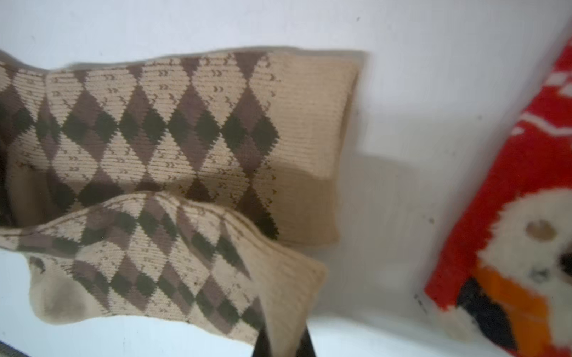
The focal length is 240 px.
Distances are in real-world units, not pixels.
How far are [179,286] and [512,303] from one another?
135 mm

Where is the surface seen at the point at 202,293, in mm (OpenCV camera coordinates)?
(-41, 53, 114)

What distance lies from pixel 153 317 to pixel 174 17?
14.2 centimetres

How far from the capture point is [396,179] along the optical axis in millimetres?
96

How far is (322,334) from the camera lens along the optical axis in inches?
4.58

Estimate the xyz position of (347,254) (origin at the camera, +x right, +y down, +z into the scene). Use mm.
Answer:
(27, 32, 106)

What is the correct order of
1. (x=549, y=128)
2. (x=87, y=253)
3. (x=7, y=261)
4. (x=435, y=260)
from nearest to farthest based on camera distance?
(x=549, y=128), (x=435, y=260), (x=87, y=253), (x=7, y=261)

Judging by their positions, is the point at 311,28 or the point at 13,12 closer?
the point at 311,28

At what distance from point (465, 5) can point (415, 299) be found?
104mm

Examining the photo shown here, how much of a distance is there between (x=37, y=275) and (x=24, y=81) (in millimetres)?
106

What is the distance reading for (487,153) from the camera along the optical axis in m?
0.089

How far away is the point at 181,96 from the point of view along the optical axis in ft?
0.329

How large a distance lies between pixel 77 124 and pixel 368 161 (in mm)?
137

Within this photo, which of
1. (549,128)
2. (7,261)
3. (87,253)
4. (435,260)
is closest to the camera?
(549,128)

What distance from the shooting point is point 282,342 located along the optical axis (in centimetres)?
7.1

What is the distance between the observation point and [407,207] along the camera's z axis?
3.82 inches

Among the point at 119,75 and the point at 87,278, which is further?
the point at 87,278

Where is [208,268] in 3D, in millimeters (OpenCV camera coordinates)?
(-36, 40, 109)

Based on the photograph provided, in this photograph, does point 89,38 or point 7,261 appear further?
point 7,261

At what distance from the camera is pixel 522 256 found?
81 millimetres

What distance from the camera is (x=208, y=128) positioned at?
0.323 feet

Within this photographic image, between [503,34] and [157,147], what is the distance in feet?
0.438

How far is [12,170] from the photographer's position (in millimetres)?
120
